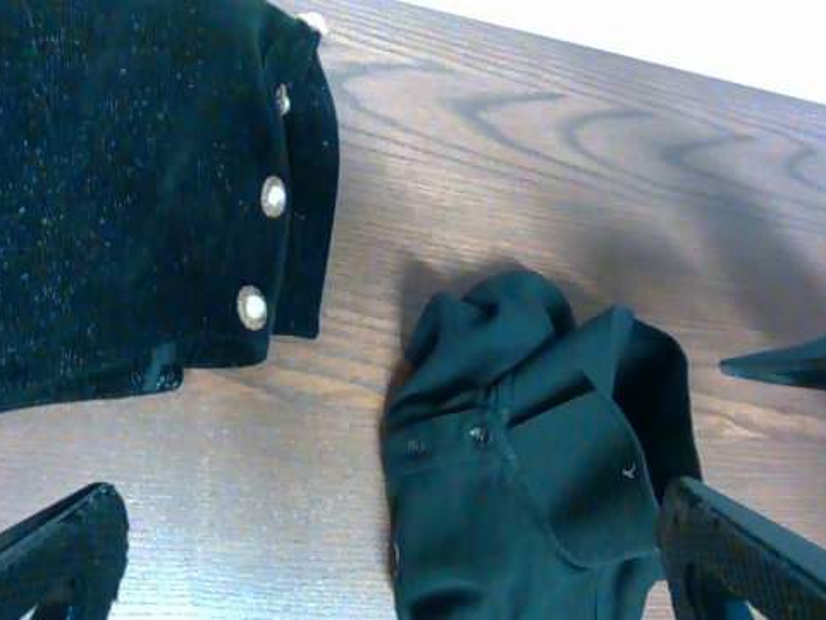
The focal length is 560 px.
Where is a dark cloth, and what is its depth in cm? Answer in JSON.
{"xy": [539, 440], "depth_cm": 29.2}
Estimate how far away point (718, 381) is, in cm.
43.8
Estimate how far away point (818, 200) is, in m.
0.531
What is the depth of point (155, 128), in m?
0.319
